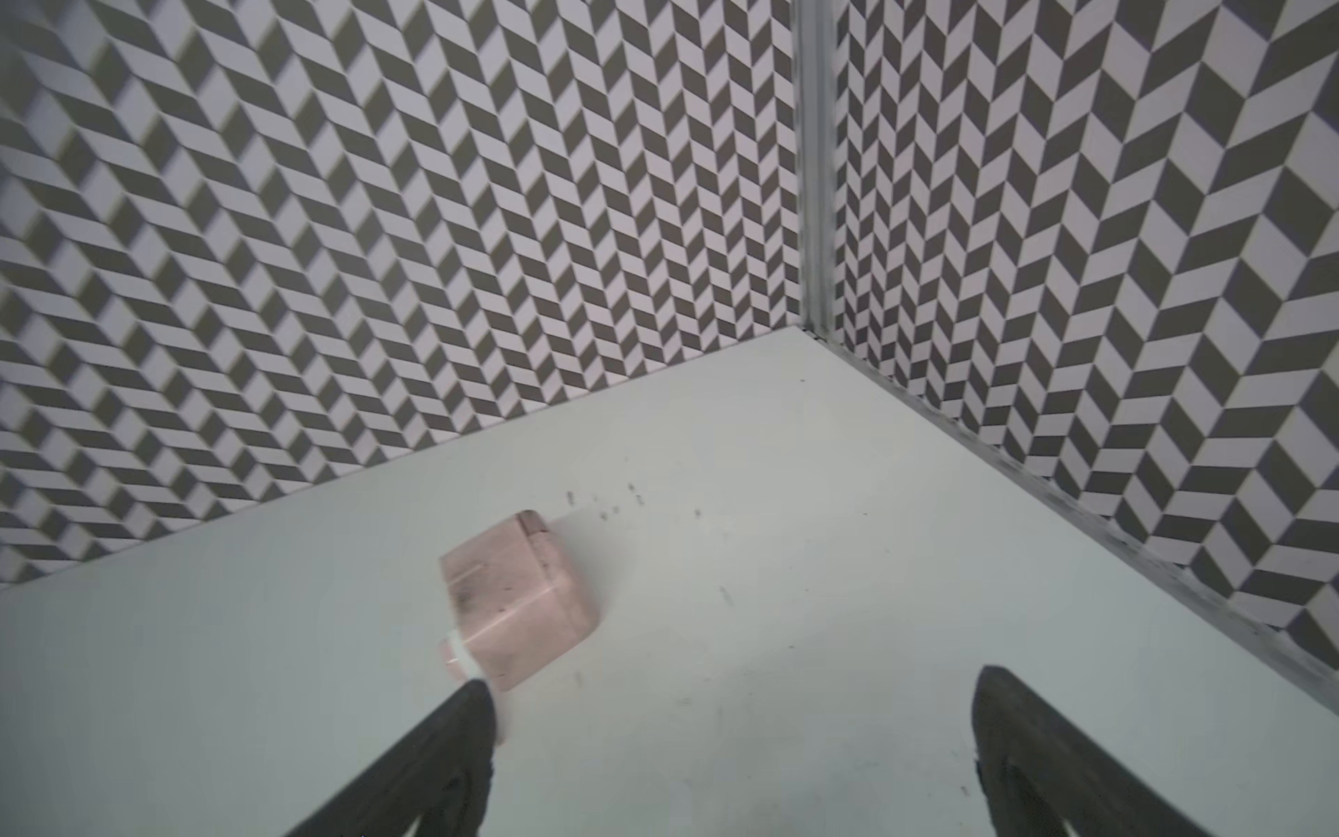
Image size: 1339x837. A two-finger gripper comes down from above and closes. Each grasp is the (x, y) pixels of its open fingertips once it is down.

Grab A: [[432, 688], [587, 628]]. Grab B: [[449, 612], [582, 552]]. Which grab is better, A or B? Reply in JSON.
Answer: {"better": "B", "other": "slips"}

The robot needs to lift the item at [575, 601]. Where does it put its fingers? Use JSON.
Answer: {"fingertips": [[434, 647], [580, 561]]}

